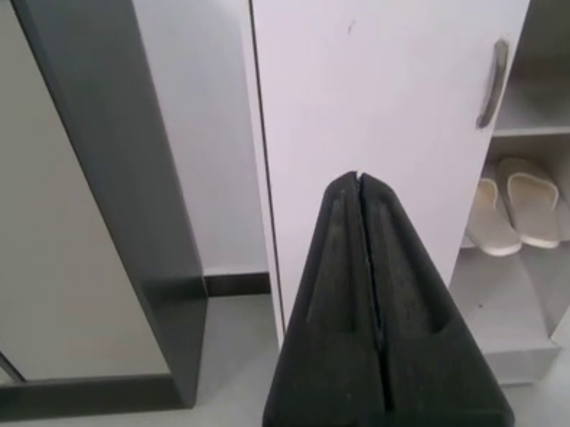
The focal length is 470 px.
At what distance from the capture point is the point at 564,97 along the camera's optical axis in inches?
23.96

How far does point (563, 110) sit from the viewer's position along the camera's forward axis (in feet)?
1.934

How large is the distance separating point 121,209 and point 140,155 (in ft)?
0.360

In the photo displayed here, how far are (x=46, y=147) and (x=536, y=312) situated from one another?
32.70 inches

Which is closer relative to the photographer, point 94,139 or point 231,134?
point 94,139

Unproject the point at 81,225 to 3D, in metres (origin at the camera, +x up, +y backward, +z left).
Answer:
(-0.015, -0.585, 0.246)

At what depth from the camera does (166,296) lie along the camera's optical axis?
792 mm

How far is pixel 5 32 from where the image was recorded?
0.430 meters

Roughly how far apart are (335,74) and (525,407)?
770 mm

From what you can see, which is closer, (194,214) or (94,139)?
(94,139)

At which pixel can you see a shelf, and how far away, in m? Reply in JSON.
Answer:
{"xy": [567, 234], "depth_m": 0.701}

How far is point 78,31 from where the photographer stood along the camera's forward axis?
0.513 m

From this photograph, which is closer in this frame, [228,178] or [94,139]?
[94,139]

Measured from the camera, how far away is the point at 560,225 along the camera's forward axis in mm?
708

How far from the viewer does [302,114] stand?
485mm

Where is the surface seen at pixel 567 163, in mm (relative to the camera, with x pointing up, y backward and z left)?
(83, -740, -470)

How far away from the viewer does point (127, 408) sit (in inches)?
35.80

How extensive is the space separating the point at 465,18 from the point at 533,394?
0.774 m
